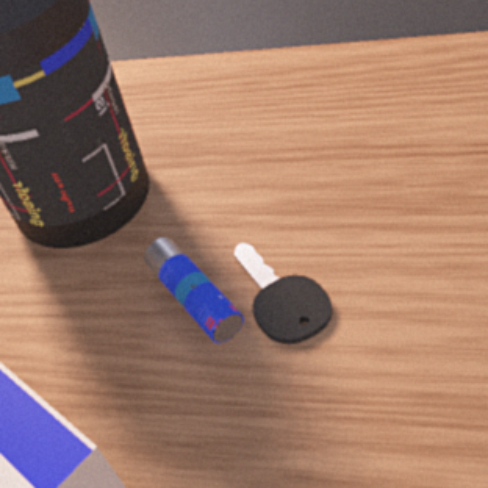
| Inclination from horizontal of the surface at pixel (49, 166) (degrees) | 90 |
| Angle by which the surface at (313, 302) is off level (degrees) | 0 |
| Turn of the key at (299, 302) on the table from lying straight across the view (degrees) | 59 |
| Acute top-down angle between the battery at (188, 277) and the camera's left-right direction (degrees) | 54 |
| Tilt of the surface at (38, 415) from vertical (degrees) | 90 |
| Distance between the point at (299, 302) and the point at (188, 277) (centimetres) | 4 |
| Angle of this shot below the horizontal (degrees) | 48 |
